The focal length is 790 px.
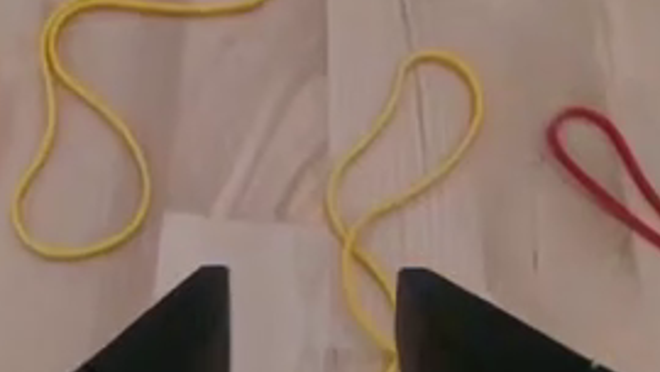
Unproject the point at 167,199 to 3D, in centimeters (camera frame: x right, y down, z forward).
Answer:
(-4.6, 0.4, 22.1)

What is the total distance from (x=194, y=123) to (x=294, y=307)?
6.3cm

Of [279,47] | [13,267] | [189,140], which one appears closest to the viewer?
[13,267]

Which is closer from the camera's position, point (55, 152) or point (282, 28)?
point (55, 152)

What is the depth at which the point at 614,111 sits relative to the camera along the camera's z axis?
266 millimetres

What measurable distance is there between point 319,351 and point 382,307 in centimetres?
2.2

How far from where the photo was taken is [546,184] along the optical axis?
0.814 feet

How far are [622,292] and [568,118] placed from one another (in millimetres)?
58

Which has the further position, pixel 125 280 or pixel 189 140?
pixel 189 140

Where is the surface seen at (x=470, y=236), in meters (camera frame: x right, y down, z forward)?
(0.040, 0.014, 0.235)

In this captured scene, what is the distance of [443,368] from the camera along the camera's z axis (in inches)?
3.47

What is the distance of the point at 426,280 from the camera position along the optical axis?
102 mm

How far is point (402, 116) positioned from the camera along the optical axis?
0.818 ft

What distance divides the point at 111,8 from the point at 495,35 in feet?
0.417

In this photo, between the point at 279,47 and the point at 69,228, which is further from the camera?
the point at 279,47

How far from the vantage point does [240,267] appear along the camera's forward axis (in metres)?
0.216

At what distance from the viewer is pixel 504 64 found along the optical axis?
26.6 cm

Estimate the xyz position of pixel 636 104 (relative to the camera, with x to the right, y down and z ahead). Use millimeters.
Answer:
(99, -27, 269)

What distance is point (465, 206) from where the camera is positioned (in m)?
0.239

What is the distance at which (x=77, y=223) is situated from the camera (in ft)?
0.696

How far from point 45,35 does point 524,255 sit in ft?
0.517

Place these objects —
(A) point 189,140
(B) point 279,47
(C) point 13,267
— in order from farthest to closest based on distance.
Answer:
1. (B) point 279,47
2. (A) point 189,140
3. (C) point 13,267

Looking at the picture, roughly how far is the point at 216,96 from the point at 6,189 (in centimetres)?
6.8
